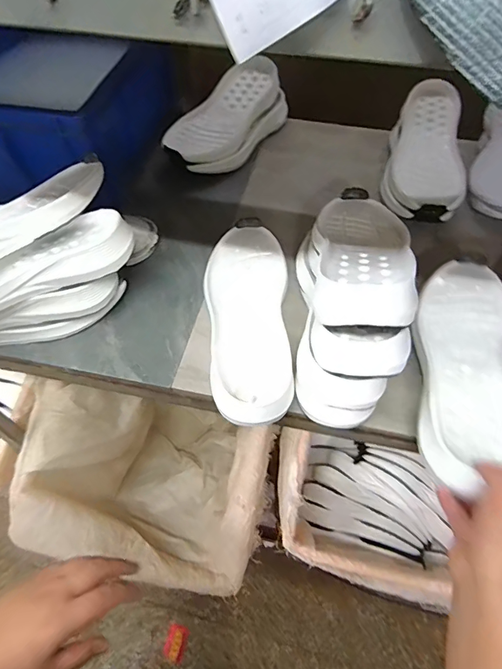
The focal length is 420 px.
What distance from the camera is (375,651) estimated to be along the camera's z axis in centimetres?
109.1

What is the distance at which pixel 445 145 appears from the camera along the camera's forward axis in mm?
677

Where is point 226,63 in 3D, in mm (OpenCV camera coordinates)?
(-44, -492, 766)

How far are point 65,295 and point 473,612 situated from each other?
48.2 centimetres

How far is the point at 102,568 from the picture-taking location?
392 millimetres

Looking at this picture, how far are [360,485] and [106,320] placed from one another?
74.2 centimetres

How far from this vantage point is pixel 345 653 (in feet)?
3.591

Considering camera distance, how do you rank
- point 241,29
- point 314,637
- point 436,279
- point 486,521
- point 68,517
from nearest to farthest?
point 241,29 < point 486,521 < point 436,279 < point 68,517 < point 314,637

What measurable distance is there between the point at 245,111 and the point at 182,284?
384 millimetres

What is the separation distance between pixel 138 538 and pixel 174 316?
1.797ft

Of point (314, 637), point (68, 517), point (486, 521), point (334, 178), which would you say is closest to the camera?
point (486, 521)

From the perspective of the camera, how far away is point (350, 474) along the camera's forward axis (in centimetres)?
102.0

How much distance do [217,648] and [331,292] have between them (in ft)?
3.723

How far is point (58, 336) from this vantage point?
20.40 inches

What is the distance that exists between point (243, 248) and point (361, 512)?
0.713m

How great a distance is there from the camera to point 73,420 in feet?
2.761

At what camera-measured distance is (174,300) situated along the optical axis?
55.7 centimetres

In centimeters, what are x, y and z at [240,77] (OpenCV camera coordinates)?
(-1.9, -47.1, 77.3)

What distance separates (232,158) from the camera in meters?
0.717

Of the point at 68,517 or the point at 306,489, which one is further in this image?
the point at 306,489

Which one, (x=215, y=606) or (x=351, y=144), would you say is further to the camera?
(x=215, y=606)

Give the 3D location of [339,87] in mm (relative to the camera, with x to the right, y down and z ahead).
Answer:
(164, -459, 782)

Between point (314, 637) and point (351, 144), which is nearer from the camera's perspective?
point (351, 144)
